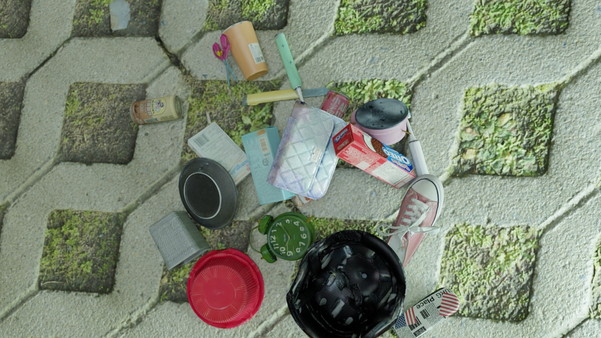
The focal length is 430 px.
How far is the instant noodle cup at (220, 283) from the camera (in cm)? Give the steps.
Edge pixels: (225, 249), (225, 328)
Real span parallel to the image plane ≈ 18.8 cm
Span in pixels = 328 − 249 = 79 px
Distance from the camera = focal length × real span ÷ span in pixels = 430 × 18.8 ÷ 79 = 102.3 cm
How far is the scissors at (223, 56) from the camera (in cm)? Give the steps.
Edge pixels: (219, 38), (230, 85)
Real span parallel to the image plane ≈ 11.5 cm
Span in pixels = √((230 − 219)² + (85 − 38)²) = 48 px
Distance from the camera = focal length × real span ÷ span in pixels = 430 × 11.5 ÷ 48 = 103.0 cm
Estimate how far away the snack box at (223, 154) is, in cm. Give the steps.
Edge pixels: (198, 132), (244, 178)
Real span parallel to the image plane ≈ 15.6 cm
Span in pixels = √((244 − 198)² + (178 − 132)²) = 65 px
Distance from the camera = focal length × real span ÷ span in pixels = 430 × 15.6 ÷ 65 = 103.2 cm
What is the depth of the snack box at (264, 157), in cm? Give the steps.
Edge pixels: (258, 130), (278, 202)
Real span parallel to the image plane ≈ 17.3 cm
Span in pixels = √((278 − 258)² + (202 − 130)²) = 75 px
Distance from the camera = focal length × real span ÷ span in pixels = 430 × 17.3 ÷ 75 = 99.2 cm
